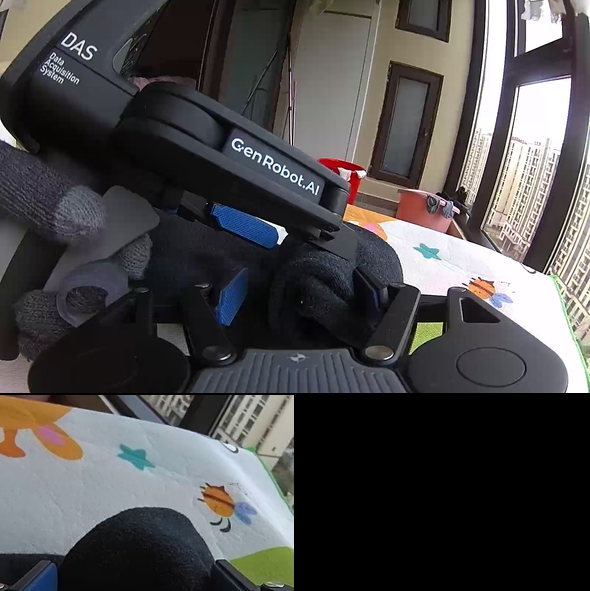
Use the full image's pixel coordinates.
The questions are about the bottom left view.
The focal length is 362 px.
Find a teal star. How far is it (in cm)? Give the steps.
Pixel: (136, 457)
Edge pixels: (118, 453), (150, 461)
Apparent span = √((150 - 118)² + (461 - 453)²) = 33 px
Real span ≈ 3.8 cm
Distance = focal length × real span / apparent span = 362 × 3.8 / 33 = 41.7 cm
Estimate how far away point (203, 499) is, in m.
0.383
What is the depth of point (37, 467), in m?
0.316
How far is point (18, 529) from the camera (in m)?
0.246
